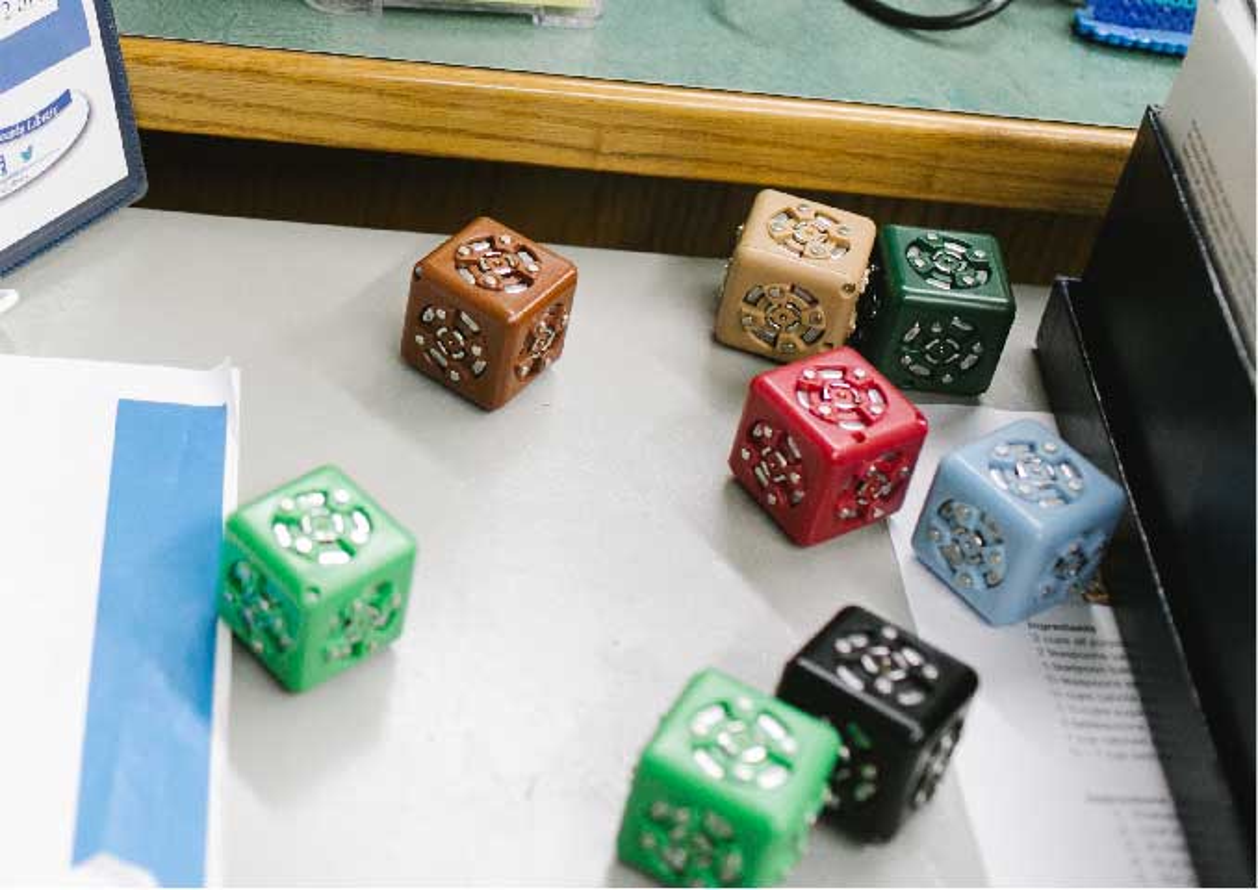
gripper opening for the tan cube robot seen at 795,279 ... 4.3 cm.
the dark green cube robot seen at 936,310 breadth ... 4.8 cm.
